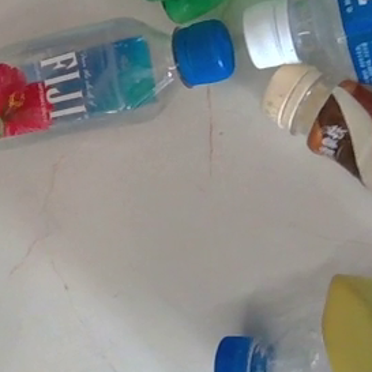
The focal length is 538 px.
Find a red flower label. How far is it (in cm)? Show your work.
Location: (14, 105)
Endpoints: (12, 67), (18, 135)
Span in pixels = sqrt((18 - 12)^2 + (135 - 67)^2) = 68 px
True span ≈ 3.7 cm
Depth = focal length * true span / span in pixels = 538 * 3.7 / 68 = 29.3 cm
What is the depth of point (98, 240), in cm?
32.8
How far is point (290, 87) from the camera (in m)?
0.245
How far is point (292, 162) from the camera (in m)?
0.274
